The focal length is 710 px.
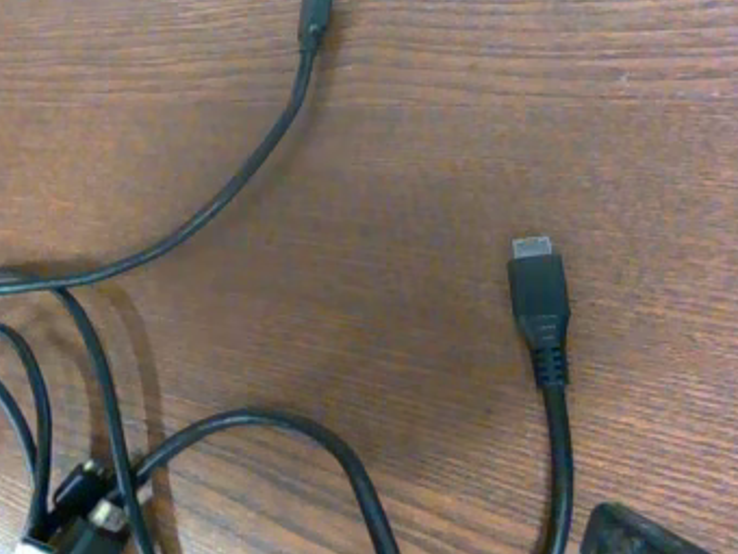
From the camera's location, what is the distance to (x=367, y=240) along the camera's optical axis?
9.98 inches

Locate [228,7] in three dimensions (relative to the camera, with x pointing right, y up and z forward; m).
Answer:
(-0.064, 0.123, 0.317)

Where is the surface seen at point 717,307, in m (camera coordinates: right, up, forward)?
(0.092, -0.008, 0.208)

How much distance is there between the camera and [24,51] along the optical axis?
37.3cm

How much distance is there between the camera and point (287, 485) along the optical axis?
0.771ft

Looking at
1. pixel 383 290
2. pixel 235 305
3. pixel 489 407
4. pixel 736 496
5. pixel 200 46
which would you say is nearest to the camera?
pixel 736 496

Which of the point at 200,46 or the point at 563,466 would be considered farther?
the point at 200,46

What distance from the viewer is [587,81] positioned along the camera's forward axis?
242mm

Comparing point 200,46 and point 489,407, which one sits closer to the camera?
point 489,407

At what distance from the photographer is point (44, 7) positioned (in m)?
0.38

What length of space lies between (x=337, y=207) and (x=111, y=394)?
4.44 inches

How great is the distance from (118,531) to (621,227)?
19.8 cm

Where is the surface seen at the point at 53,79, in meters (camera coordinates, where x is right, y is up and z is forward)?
(-0.168, 0.106, 0.354)

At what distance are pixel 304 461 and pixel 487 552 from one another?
63 millimetres

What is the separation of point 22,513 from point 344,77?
0.22 metres

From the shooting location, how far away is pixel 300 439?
239 mm

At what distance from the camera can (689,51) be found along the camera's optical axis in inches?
9.19

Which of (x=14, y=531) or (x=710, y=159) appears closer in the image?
(x=710, y=159)

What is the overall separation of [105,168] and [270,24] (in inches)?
3.94

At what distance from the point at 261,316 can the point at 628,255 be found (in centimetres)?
12.2

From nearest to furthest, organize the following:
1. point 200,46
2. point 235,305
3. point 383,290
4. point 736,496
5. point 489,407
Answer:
point 736,496, point 489,407, point 383,290, point 235,305, point 200,46

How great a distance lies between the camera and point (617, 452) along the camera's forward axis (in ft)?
0.67

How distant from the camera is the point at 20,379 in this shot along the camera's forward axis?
296mm
